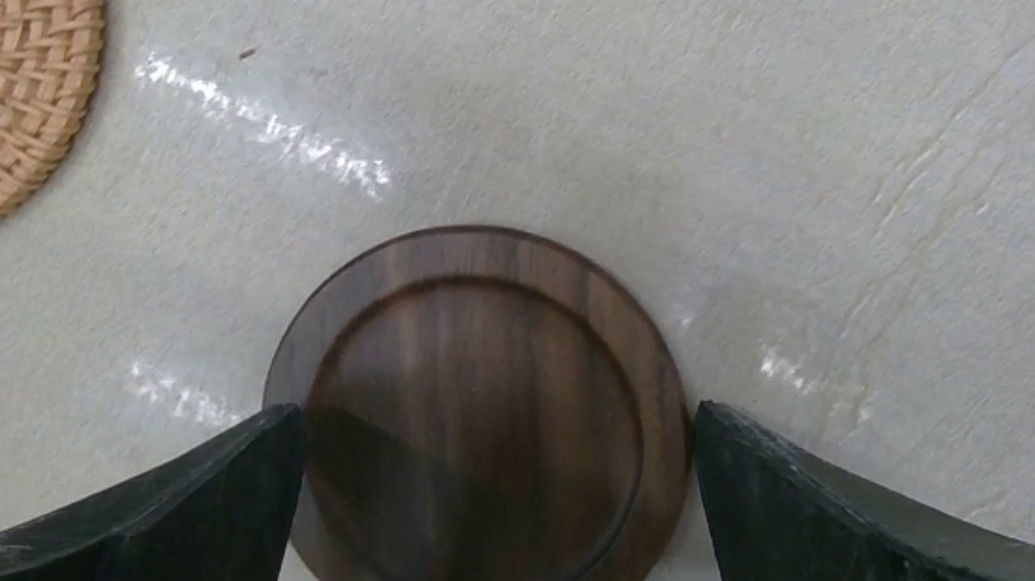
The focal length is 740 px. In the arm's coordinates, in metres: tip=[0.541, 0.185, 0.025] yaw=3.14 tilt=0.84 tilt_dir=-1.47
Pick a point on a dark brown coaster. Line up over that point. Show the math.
Dark brown coaster: pixel (490, 390)
Spot straight below the gripper: (495, 420)
Gap right in the image ≈ -0.001 m
Gap up in the image ≈ 0.006 m
Image right, in the arm's axes = (cos(yaw), sin(yaw)) = (cos(3.14), sin(3.14)) = (-1.000, 0.002)
Image up, in the arm's axes = (-sin(yaw), cos(yaw)) = (-0.002, -1.000)
Move = gap right × image right + gap up × image up = -0.001 × (-1.000, 0.002) + 0.006 × (-0.002, -1.000) = (0.001, -0.006) m
New position = tip + move = (0.541, 0.185) + (0.001, -0.006) = (0.542, 0.179) m
Distance to move = √(0.001² + (-0.006)²) = 0.006 m
Lined up before the move (within 0.02 m)? 0.006 < 0.02, so yes
